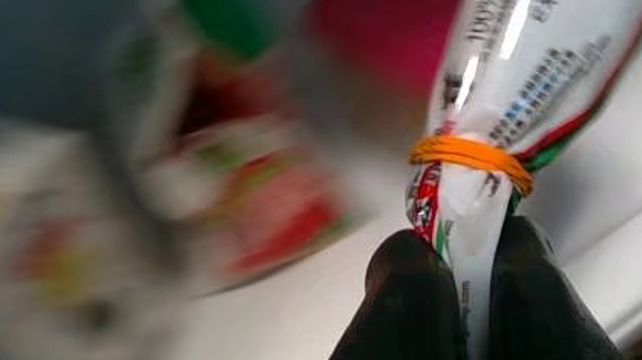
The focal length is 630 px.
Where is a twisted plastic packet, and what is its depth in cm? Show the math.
Position in the image: (570, 13)
Edges: (451, 30), (599, 103)
Size in the image = √((599 - 451)² + (103 - 30)²) = 165 px
Real size ≈ 2.6 cm
Distance from the camera = focal length × real size / size in the image = 630 × 2.6 / 165 = 9.9 cm
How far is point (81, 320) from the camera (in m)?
0.18
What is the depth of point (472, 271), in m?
0.08
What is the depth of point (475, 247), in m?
0.09
